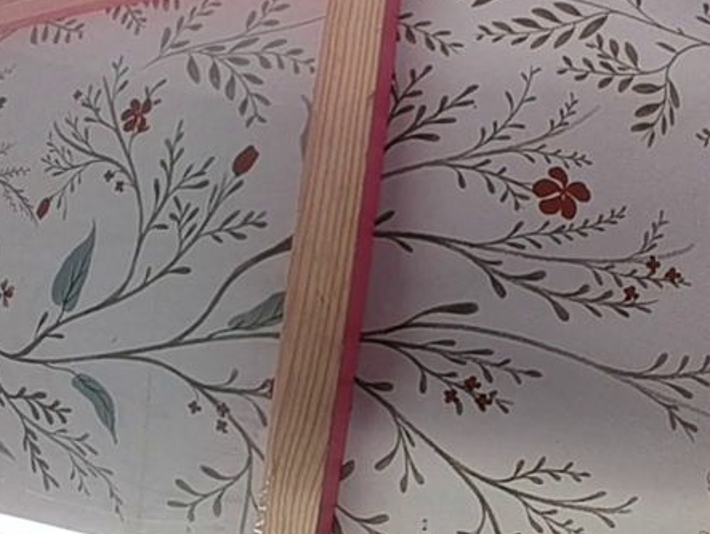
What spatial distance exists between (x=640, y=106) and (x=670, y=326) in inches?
2.41

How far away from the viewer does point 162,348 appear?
16.3 centimetres

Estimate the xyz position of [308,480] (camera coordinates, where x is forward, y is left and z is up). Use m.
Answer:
(0.132, 0.011, -0.054)

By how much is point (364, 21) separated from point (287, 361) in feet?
0.305

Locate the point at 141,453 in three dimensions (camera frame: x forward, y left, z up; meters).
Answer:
(0.161, 0.069, -0.060)

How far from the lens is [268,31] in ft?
0.540

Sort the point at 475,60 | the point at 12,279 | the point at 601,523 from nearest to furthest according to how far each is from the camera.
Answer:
the point at 601,523 → the point at 475,60 → the point at 12,279

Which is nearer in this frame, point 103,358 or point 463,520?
point 463,520

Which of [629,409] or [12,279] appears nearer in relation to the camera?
[629,409]

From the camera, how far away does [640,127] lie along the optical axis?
0.449 ft

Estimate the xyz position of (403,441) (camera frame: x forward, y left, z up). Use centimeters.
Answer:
(14.4, -1.4, -4.7)

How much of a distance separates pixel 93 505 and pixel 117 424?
0.035m

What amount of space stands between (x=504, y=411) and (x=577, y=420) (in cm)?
2.1

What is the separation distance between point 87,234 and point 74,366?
0.046 meters

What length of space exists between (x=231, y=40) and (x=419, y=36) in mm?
61

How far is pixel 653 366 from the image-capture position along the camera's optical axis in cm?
13.1

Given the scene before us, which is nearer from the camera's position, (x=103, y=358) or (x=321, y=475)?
(x=321, y=475)

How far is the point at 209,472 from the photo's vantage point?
155 millimetres

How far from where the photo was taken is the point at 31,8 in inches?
7.25

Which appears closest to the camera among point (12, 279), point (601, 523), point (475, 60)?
point (601, 523)

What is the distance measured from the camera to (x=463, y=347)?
0.469ft

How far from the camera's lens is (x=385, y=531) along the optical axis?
142 millimetres

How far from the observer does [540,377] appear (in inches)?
5.41
